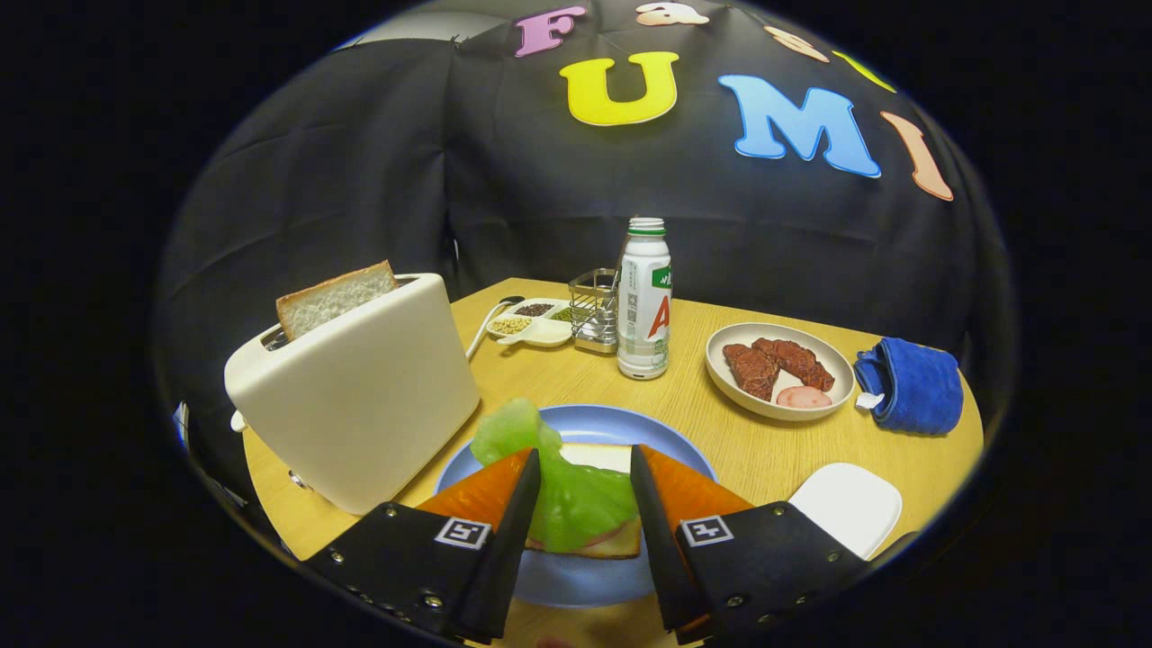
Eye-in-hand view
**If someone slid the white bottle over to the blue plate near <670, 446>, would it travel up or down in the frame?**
Down

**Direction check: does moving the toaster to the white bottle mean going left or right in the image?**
Right

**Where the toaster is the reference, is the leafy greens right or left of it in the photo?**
Right

